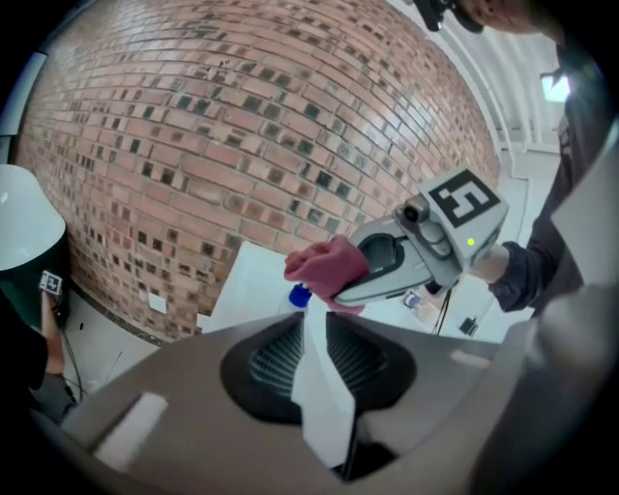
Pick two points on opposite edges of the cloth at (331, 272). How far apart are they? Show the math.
Physical size ≈ 6.1 cm
Endpoints: (316, 295), (351, 243)
Size in pixels = √((351 - 316)² + (295 - 243)²) = 63 px
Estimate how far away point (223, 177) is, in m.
0.382
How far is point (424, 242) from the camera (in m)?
0.125
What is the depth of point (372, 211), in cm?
53.9
